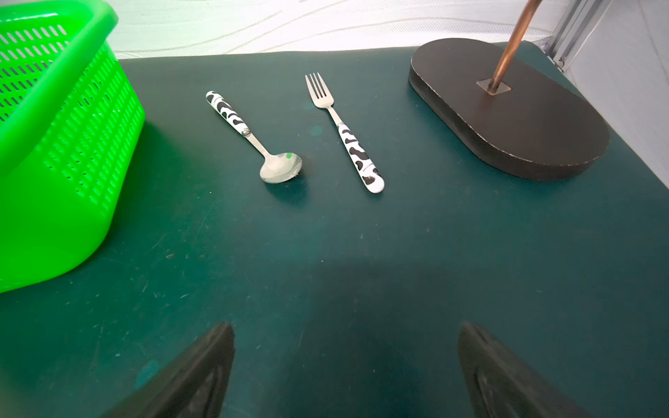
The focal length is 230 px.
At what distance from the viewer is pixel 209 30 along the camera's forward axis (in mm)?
386

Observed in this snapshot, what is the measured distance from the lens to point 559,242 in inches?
7.25

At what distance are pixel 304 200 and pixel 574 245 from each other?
21.9 cm

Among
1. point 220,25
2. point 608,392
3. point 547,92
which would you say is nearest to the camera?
point 608,392

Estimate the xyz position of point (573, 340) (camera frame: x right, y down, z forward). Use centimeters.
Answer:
(14.4, 8.0, 14.7)

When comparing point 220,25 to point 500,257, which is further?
point 220,25

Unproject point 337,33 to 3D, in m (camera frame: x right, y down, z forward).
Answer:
(-0.010, -0.255, 0.379)

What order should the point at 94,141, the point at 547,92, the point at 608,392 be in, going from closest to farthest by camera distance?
the point at 608,392
the point at 94,141
the point at 547,92

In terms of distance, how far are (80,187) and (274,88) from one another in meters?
0.221

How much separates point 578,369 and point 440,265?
3.54 inches

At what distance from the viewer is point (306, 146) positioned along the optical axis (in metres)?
0.251

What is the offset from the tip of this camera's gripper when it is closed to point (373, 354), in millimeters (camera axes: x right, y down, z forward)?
(18, 37, 51)

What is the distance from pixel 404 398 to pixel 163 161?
286mm

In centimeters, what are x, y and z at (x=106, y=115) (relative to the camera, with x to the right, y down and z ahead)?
(-21.4, -7.4, 21.2)

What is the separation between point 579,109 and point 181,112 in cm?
45.7

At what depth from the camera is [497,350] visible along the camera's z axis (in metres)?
0.076

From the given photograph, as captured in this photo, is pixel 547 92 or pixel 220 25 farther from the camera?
pixel 220 25

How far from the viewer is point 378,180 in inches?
8.18

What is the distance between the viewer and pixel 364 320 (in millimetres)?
156

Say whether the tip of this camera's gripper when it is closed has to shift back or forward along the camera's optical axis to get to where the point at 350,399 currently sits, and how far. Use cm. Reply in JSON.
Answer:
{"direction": "forward", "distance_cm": 3.8}

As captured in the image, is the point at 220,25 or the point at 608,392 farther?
the point at 220,25

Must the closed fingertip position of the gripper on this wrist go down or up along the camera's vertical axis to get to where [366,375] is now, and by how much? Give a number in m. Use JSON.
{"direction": "down", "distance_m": 0.045}

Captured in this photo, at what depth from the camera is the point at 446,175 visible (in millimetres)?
226

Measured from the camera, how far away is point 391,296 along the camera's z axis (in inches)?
6.48

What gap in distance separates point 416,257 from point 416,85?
0.712 ft

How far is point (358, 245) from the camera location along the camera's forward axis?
0.187 m

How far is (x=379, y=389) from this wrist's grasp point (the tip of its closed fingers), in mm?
68
